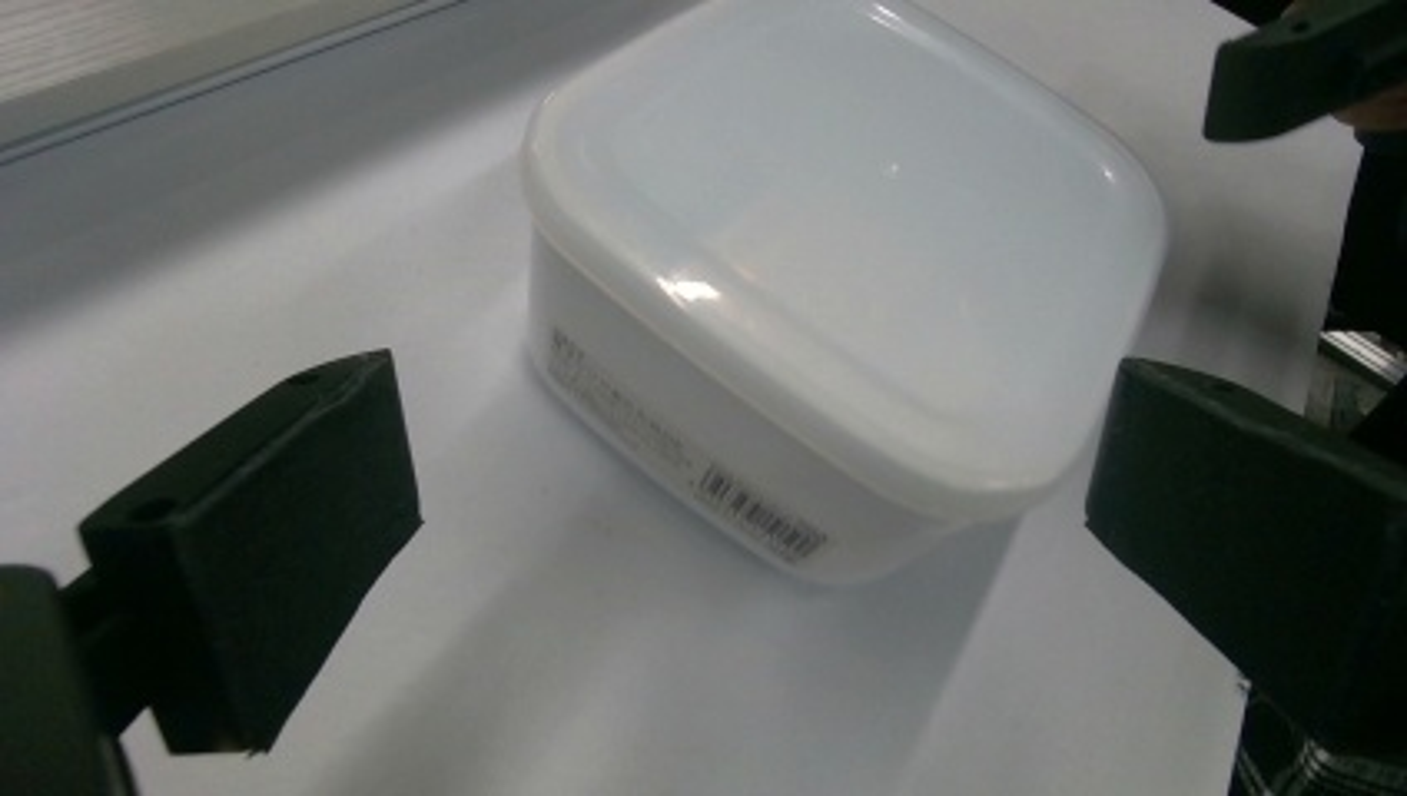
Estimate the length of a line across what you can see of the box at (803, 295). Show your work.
Real size: about 13.0 cm
Edge pixels: (669, 493), (976, 44)
Size in the image = sqrt((976 - 669)^2 + (493 - 44)^2) = 544 px
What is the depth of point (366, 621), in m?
0.135
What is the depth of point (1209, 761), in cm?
16.6
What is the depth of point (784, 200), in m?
0.132
